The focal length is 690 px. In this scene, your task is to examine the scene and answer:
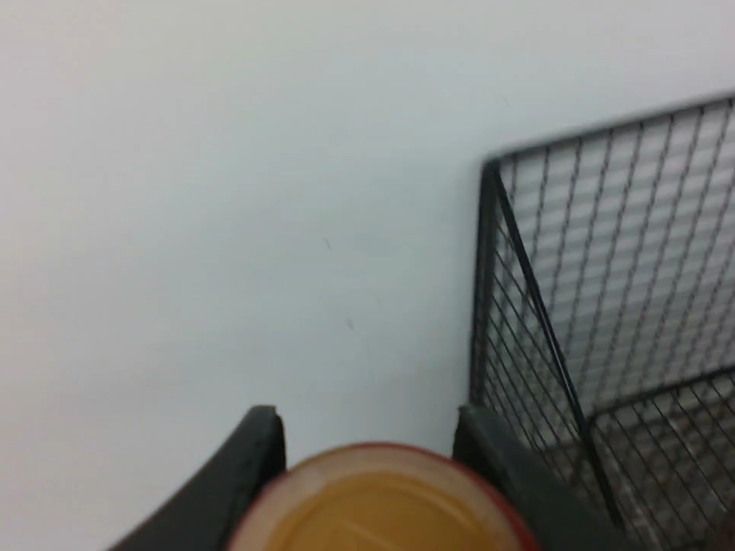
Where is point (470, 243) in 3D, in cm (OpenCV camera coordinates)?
(4.5, -1.4, 30.0)

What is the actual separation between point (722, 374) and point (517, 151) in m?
0.25

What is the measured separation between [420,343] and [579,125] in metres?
0.13

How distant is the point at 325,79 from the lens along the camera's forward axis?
23.0 cm

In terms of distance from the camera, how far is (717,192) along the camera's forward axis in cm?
32.0

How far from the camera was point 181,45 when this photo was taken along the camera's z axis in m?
0.21

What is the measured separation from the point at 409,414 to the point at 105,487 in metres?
0.16

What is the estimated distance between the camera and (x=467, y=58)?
0.783ft

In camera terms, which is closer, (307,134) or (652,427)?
(307,134)

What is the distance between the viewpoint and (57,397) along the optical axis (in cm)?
29.8

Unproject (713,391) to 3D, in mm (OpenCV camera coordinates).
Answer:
(215, 72, 433)

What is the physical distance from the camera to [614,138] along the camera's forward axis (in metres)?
0.28

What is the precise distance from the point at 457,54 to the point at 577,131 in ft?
0.21

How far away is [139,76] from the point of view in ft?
0.70

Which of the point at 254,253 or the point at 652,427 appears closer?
the point at 254,253

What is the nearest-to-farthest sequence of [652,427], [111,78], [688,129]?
[111,78], [688,129], [652,427]

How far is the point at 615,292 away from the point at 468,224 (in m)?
0.10

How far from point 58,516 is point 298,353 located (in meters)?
0.16

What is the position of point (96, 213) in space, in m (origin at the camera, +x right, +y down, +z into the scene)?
(-0.095, -0.022, 0.241)

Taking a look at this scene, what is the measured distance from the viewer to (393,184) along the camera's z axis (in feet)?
0.87

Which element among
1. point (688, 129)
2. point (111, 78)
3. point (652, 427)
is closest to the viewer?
point (111, 78)

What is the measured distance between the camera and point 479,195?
283 millimetres

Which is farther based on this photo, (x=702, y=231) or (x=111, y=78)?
(x=702, y=231)
